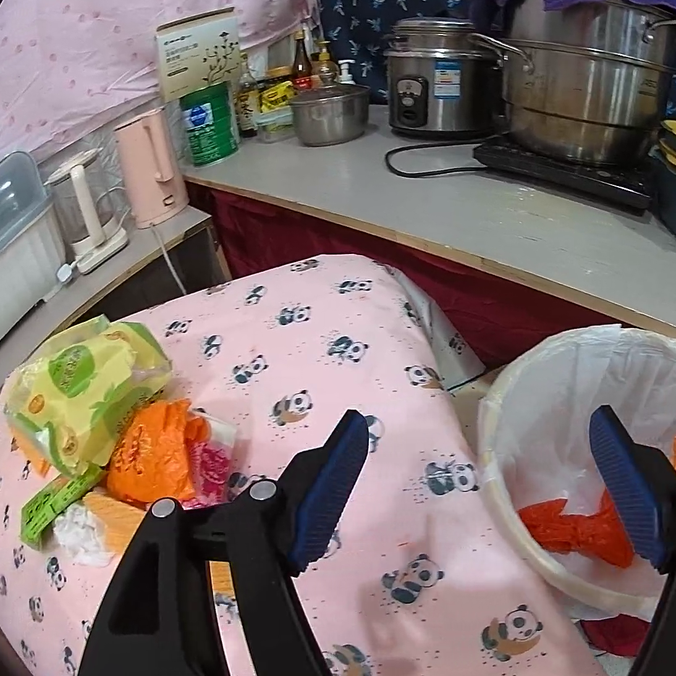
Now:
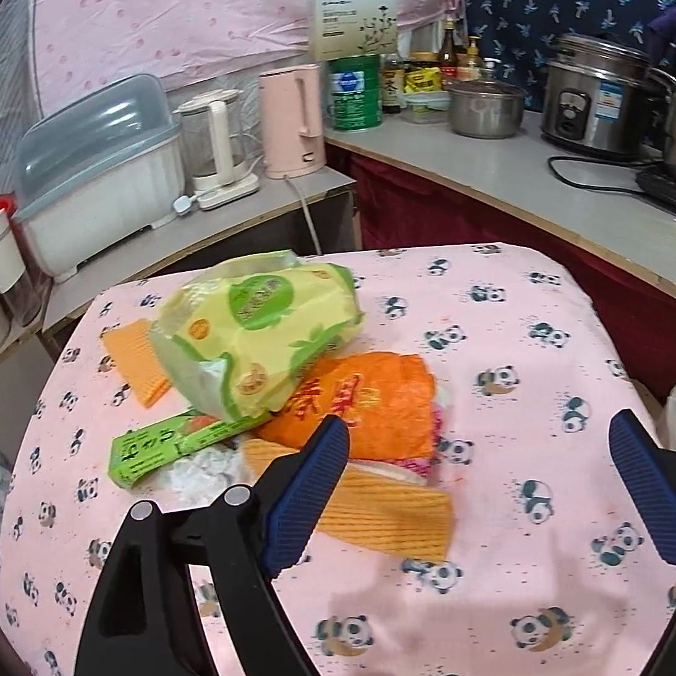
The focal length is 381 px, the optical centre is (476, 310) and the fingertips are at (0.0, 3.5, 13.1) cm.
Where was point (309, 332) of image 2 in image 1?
[105, 392]
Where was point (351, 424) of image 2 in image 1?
[139, 472]
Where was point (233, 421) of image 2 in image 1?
[75, 479]
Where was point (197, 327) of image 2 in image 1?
[35, 402]
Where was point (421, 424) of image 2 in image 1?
[179, 468]
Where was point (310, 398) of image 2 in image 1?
[121, 451]
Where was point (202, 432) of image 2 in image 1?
[63, 491]
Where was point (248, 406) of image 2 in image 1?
[72, 465]
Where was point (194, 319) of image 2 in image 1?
[33, 396]
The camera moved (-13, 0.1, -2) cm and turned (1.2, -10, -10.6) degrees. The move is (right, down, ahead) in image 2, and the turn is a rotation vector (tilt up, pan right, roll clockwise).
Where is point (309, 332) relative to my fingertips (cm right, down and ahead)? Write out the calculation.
Match in image 1: (105, 392)
Lens distortion: too large to triangulate
Depth by eye: about 22.9 cm
Right of the camera: about -10.7 cm
Down from the camera: about 1.4 cm
Offset = (right, down, depth) - fingertips = (-10.7, 1.4, 22.9) - (0.0, 3.5, 13.1) = (-10.7, -2.1, 9.8) cm
Between the fingers? no
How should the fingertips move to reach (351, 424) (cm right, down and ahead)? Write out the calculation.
Match in image 1: (139, 472)
Lens distortion: too large to triangulate
Depth by eye: about 20.8 cm
Right of the camera: about -7.3 cm
Down from the camera: about 6.7 cm
Offset = (right, down, depth) - fingertips = (-7.3, 6.7, 20.8) - (0.0, 3.5, 13.1) = (-7.3, 3.2, 7.7) cm
Between the fingers? no
